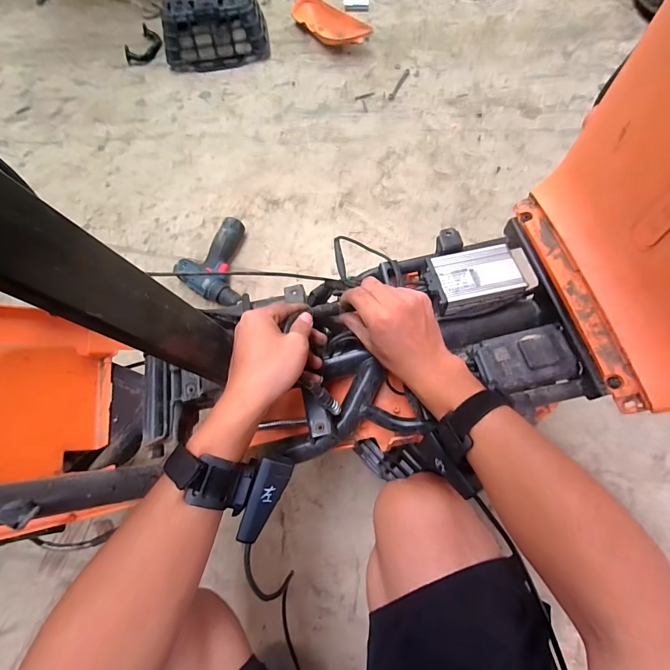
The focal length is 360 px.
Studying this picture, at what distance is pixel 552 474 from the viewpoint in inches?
10.15

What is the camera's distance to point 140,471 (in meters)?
0.36

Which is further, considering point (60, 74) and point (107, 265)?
point (60, 74)

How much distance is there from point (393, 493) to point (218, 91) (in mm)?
1226

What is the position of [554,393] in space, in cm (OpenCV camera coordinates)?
(23.5, 6.3, 39.0)

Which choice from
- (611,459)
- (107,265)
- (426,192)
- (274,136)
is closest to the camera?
(107,265)

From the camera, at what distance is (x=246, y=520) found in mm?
301

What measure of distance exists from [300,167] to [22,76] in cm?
103.1

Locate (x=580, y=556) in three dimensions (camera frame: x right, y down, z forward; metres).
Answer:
(0.152, 0.137, 0.224)

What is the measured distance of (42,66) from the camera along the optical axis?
1.21 metres

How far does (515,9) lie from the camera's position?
1179 millimetres

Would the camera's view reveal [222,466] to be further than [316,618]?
No

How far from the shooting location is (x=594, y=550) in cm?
22.1

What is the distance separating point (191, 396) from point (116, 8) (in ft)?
5.41

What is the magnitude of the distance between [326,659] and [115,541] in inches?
19.57

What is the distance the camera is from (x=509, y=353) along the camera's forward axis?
404mm

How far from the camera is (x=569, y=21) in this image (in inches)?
44.71

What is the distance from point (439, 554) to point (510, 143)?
3.325 ft

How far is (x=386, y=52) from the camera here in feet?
3.71

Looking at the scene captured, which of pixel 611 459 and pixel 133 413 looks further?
pixel 611 459

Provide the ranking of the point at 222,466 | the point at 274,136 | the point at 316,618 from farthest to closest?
the point at 274,136 > the point at 316,618 > the point at 222,466

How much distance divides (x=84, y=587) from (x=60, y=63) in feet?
5.32

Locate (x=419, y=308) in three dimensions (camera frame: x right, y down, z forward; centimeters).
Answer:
(8.5, -2.6, 36.8)
